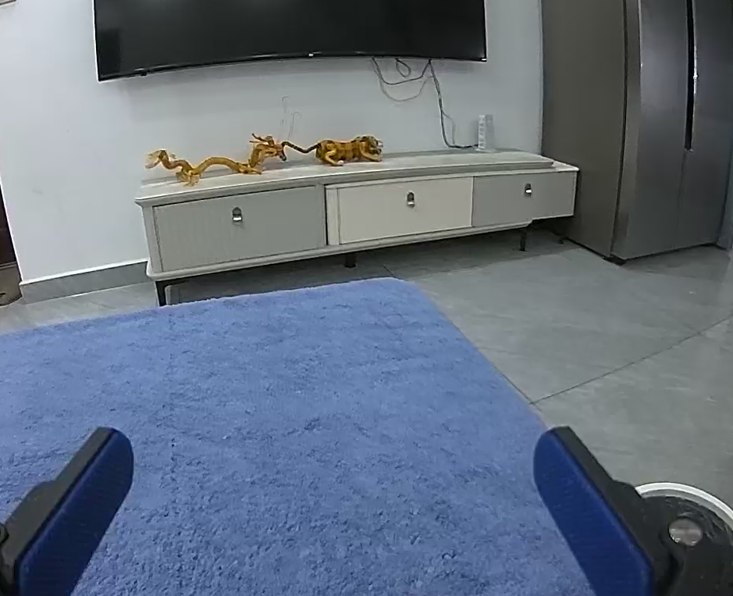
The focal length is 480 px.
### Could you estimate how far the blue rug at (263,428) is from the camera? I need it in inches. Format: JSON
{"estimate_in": 14}

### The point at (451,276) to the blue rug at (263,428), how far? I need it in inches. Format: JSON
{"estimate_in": 60}

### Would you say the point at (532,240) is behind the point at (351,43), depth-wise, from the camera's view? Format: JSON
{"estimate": true}

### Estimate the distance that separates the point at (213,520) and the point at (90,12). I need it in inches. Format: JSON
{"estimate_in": 71}

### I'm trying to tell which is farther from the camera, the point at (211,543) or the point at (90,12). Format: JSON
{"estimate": "point at (90,12)"}

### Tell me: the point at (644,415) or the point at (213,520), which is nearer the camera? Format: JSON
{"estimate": "point at (213,520)"}

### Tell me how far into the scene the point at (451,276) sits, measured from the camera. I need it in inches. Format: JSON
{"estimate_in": 71}

